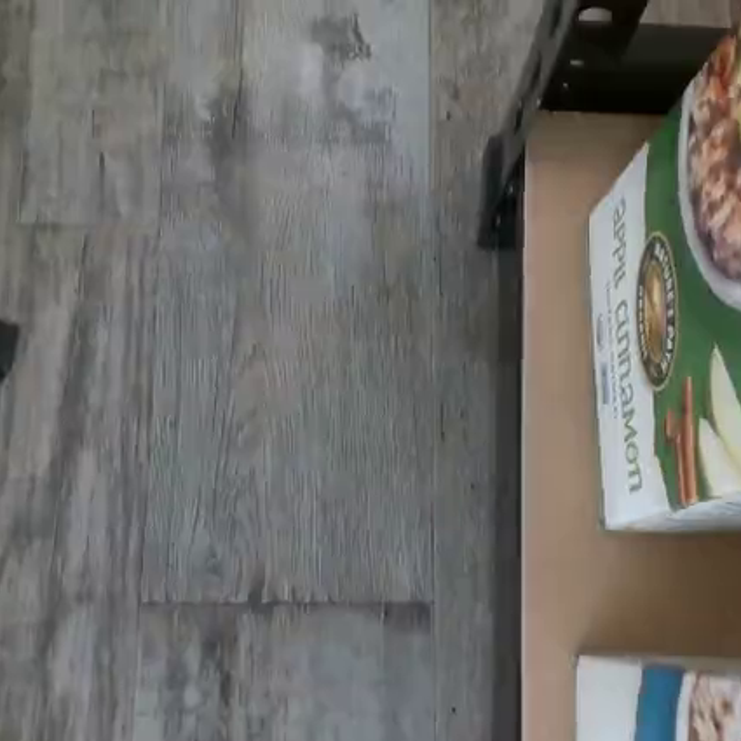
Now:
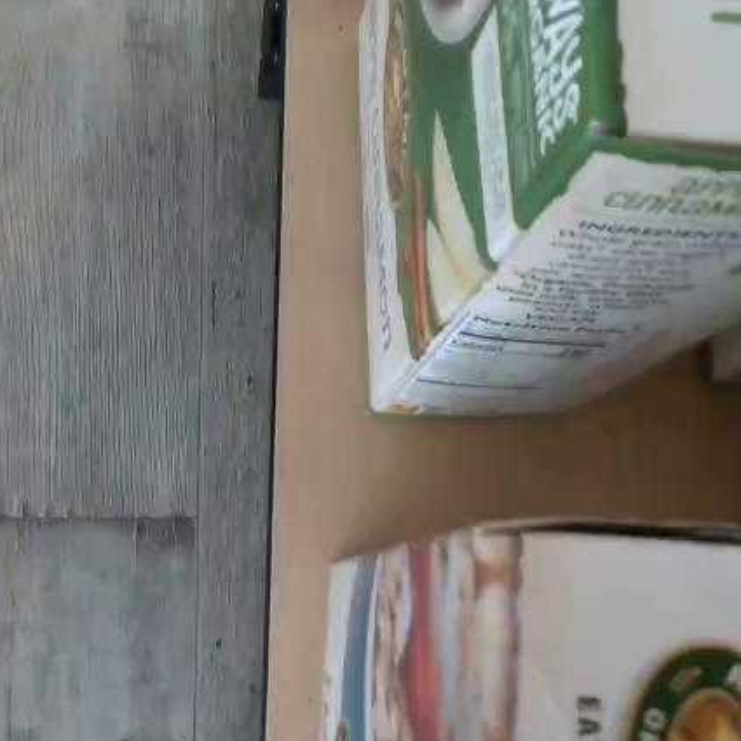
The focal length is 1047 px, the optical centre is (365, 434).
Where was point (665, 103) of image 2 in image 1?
out of view
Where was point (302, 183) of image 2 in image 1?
[540, 341]
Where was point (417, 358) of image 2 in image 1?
[676, 509]
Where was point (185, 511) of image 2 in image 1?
[423, 597]
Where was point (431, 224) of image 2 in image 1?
[706, 423]
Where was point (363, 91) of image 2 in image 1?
[599, 274]
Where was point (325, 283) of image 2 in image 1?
[561, 422]
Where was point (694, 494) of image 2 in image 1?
out of view
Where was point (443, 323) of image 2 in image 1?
[715, 496]
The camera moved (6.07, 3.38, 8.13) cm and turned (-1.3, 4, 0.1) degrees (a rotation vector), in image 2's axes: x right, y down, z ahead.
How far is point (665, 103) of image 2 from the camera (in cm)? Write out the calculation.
Same point in image 1: out of view, so can't triangulate
Depth by eye ≈ 13.2 cm
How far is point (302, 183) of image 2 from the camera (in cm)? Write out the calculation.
Same point in image 1: (540, 341)
Lens distortion: small
Without the rotation = (540, 341) rotated by (1.3, -4, -0.1) degrees = (466, 318)
Parallax in x = 466 - 302 = 164 px
Pixels from centre = 466 - 365 = 101 px
Depth = (focal length × move right - pixels from centre × move ahead) / parallax = (1047 × 6.07 - 101 × 8.13) / 164 = (6355.29 - 821.13) / 164 = 5534.16 / 164 = 33.7 cm
